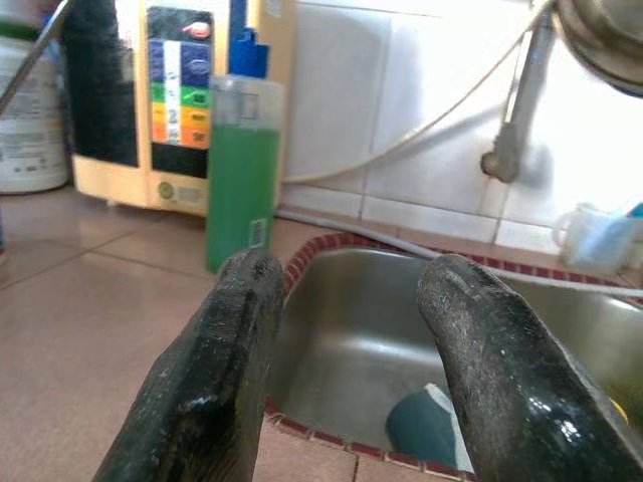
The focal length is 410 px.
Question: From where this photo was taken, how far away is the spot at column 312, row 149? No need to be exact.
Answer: Around 58 centimeters.

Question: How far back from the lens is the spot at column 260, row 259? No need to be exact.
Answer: Around 10 centimeters.

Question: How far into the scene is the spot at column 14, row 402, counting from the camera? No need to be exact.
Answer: Around 21 centimeters.

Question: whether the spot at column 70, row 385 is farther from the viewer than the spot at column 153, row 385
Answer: Yes.

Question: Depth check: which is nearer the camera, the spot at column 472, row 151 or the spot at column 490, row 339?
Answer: The spot at column 490, row 339.

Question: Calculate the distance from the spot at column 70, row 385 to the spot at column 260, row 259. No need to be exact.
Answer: Around 20 centimeters.

